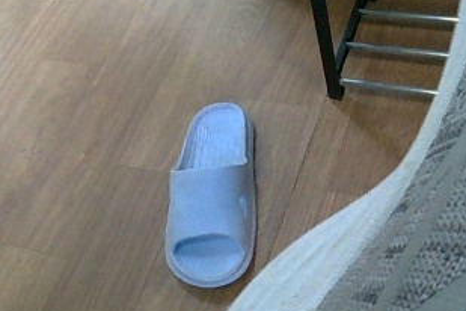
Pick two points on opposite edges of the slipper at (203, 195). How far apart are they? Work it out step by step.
Real size ≈ 9.5 cm
Edge pixels: (171, 195), (255, 195)
Size in the image = 255 - 171 = 84 px
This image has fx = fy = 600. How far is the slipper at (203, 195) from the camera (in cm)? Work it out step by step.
Depth = focal length · real size / size in the image = 600 · 9.5 / 84 = 67.9 cm
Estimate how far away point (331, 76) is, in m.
0.714
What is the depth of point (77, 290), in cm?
68.4
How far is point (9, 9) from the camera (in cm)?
103.5
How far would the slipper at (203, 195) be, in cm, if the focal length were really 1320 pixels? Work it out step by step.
Depth = focal length · real size / size in the image = 1320 · 9.5 / 84 = 149.3 cm
